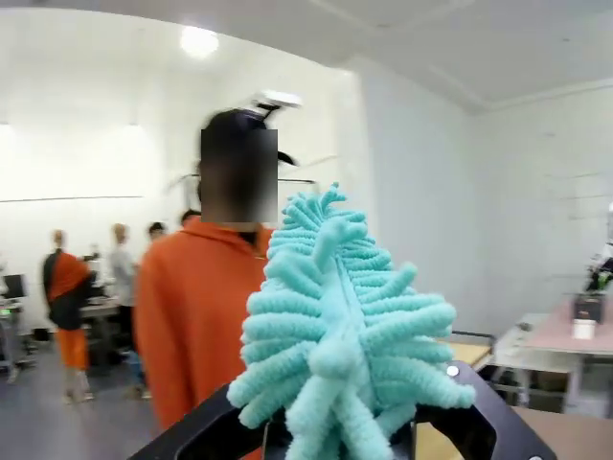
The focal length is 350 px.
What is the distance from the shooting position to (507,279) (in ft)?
10.222

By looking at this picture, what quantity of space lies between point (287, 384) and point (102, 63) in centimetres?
674.7

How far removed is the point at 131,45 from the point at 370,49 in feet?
17.611

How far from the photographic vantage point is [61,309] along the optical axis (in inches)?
103.81

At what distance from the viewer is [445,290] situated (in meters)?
2.532

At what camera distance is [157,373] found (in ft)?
2.128

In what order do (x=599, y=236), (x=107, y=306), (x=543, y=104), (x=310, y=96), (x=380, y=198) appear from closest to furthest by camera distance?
1. (x=380, y=198)
2. (x=599, y=236)
3. (x=543, y=104)
4. (x=107, y=306)
5. (x=310, y=96)

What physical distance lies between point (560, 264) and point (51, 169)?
699.9 centimetres

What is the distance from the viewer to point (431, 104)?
8.591 ft

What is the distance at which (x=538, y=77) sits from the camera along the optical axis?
7.471ft

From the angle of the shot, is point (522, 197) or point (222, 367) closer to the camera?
point (222, 367)

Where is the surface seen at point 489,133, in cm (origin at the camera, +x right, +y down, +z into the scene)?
(186.7, -104.1, 310.3)

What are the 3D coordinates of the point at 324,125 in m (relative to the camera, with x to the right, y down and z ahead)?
(0.214, -1.391, 4.217)

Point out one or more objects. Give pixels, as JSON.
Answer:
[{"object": "duster", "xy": [335, 325]}]

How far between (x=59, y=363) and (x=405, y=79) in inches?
204.30

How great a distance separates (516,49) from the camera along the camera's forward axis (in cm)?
189.2

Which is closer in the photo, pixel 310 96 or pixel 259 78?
pixel 310 96

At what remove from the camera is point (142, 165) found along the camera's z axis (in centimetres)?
552.7
